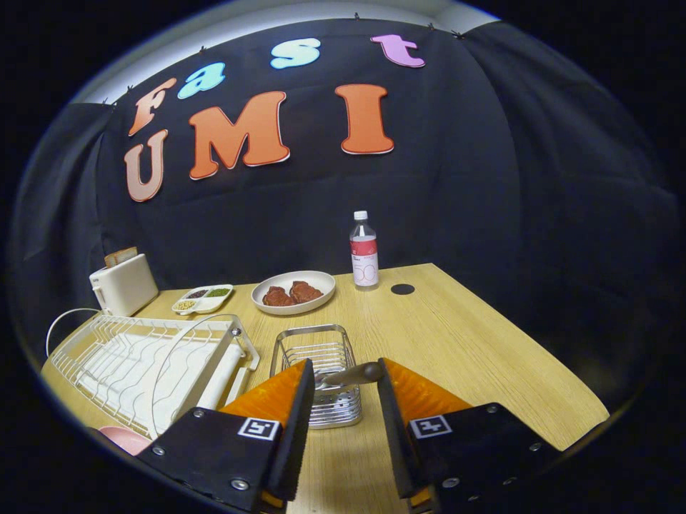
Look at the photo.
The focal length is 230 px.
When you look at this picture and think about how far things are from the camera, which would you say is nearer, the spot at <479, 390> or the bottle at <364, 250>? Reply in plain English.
Looking at the spot at <479, 390> and the bottle at <364, 250>, what sits nearer the lens is the spot at <479, 390>.
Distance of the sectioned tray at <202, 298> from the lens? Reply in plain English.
From where the picture was taken, the sectioned tray at <202, 298> is about 49.4 cm away.
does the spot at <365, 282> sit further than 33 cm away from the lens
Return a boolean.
True
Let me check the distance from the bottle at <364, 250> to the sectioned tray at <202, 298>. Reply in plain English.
The sectioned tray at <202, 298> lies at a distance from the bottle at <364, 250> of about 41.0 cm.
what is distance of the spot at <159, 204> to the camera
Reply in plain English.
The camera's distance to the spot at <159, 204> comes out to 62.8 cm.
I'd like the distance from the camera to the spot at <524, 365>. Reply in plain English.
The camera sees the spot at <524, 365> at a depth of 20.3 cm.
